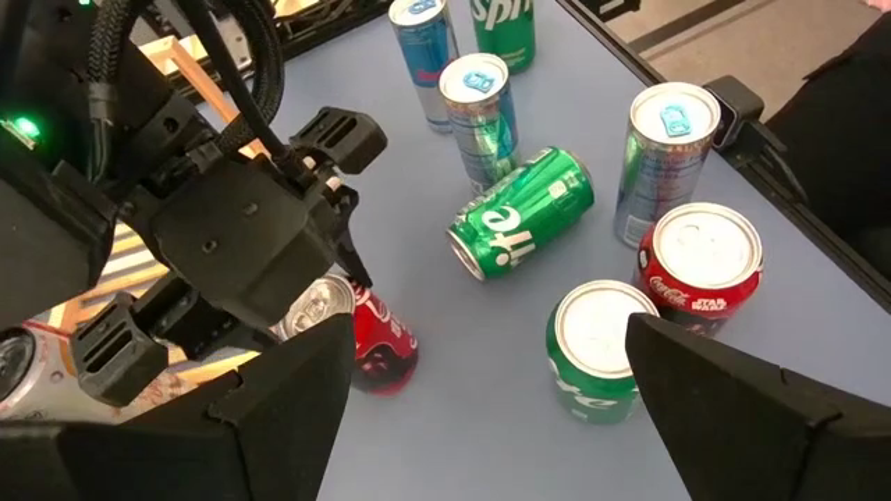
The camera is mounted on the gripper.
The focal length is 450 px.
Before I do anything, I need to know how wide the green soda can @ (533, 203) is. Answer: 2.5in.
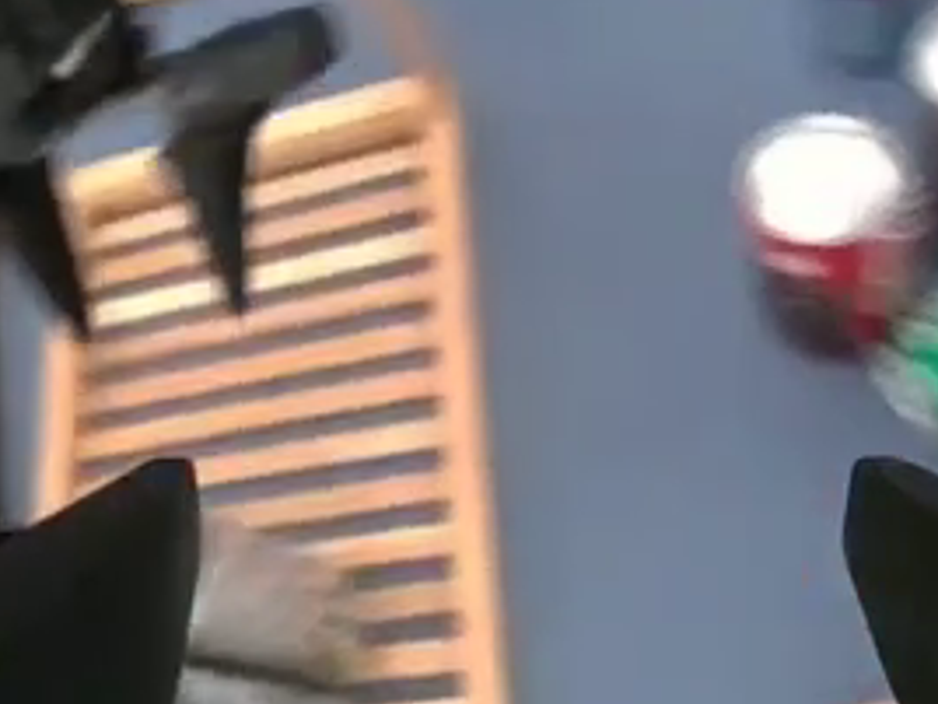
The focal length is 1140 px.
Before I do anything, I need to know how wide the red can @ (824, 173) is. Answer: 2.4in.
